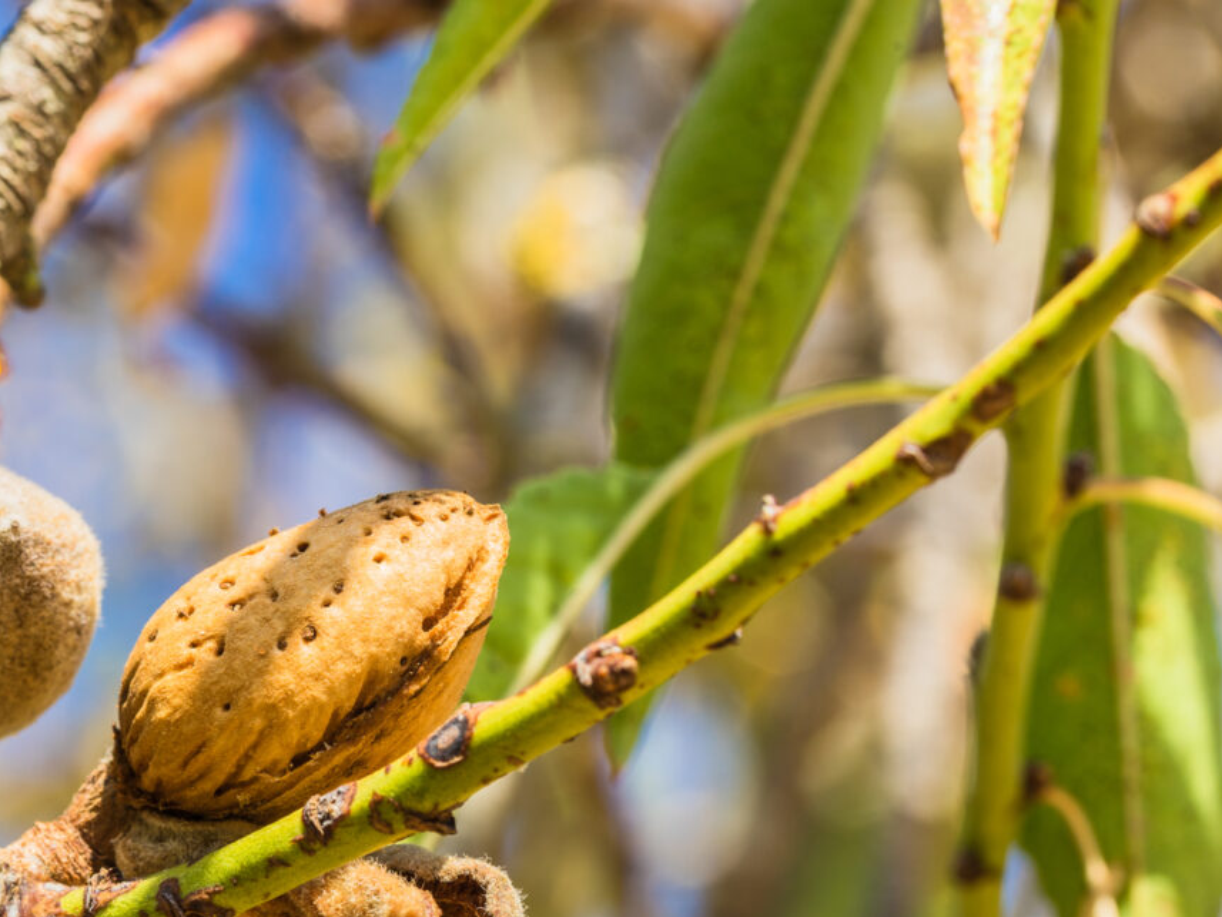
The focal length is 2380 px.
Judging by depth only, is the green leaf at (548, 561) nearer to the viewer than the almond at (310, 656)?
no
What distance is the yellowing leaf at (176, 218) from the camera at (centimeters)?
The depth is 32.8 centimeters.
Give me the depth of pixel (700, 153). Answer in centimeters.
It's 23.0 centimeters away.
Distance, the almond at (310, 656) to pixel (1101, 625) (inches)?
Roughly 4.4 inches in a straight line.
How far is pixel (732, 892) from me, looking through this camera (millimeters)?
Depth: 425 millimeters.
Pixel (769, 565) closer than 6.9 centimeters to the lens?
no
